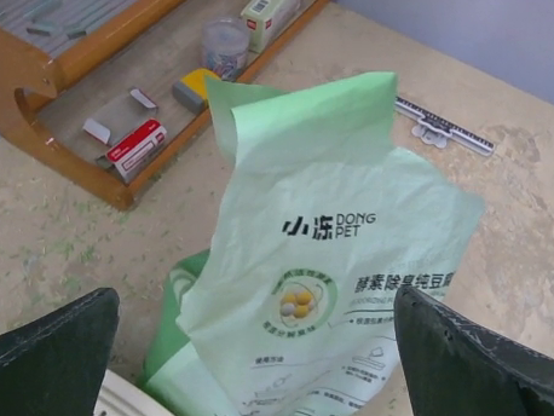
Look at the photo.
| camera-to-point x=68, y=327 distance | 4.4 in. |
| point x=143, y=345 or point x=71, y=184 farther away | Point x=71, y=184. |
| closer one (point x=512, y=318, point x=380, y=287) | Point x=380, y=287. |
| camera range to point x=235, y=113 | 7.6 in. |
| depth reading for point x=168, y=369 | 13.0 in. |
| point x=68, y=327 to point x=168, y=369 straight line | 9.3 in. |
